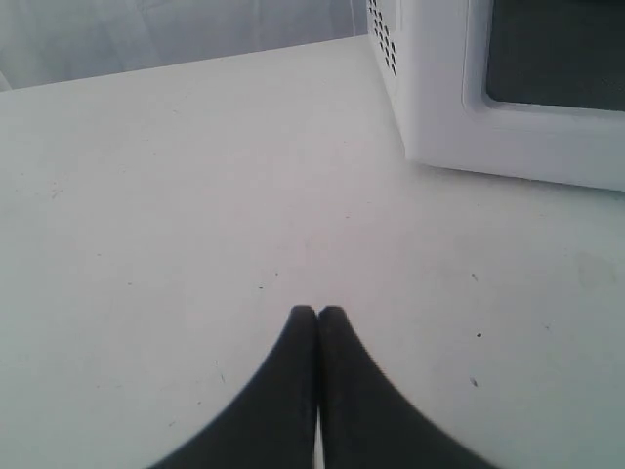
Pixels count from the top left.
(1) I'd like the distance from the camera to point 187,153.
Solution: 52.1 cm.
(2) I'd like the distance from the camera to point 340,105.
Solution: 55.9 cm.
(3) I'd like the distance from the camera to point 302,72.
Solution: 64.4 cm.
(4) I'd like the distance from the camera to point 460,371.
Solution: 27.0 cm.
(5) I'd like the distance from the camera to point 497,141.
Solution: 37.8 cm.
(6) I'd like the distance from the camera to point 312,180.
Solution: 44.7 cm.
